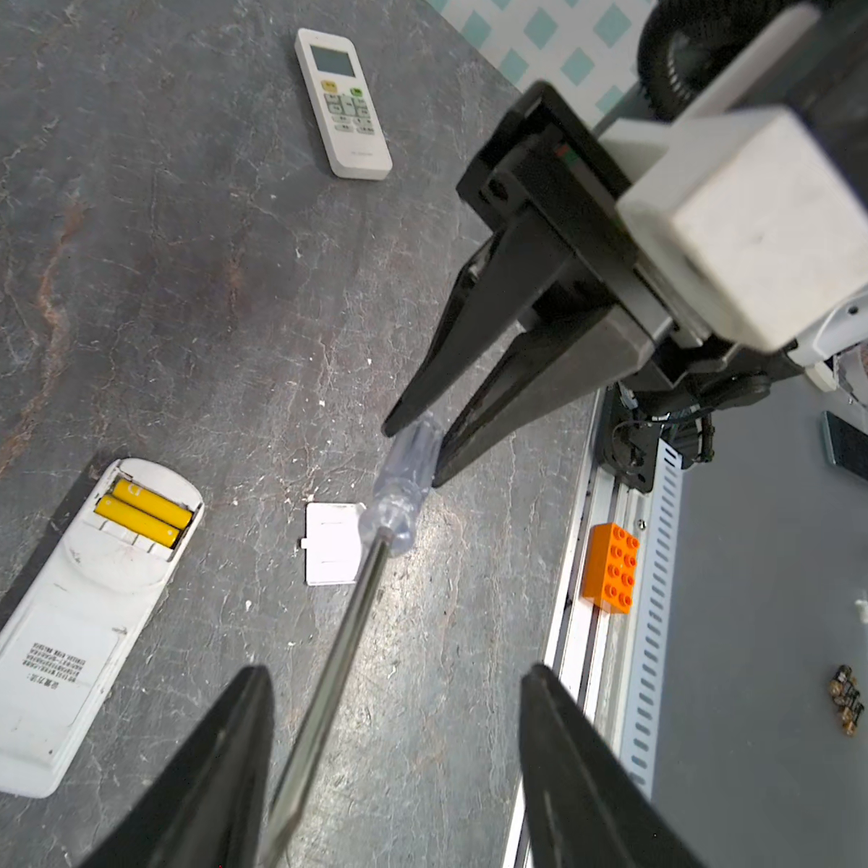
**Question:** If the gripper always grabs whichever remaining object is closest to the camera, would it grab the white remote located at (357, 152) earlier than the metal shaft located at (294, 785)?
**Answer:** No

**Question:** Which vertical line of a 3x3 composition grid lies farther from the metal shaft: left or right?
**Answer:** Right

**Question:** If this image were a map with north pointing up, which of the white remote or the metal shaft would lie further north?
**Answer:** The white remote

